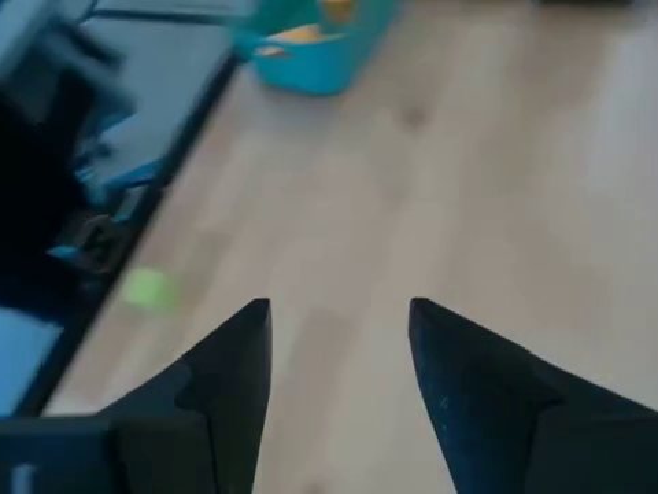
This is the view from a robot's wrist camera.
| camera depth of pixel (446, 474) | 29.9cm. |
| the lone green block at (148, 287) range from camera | 37.1cm. |
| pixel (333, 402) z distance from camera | 33.1cm. |
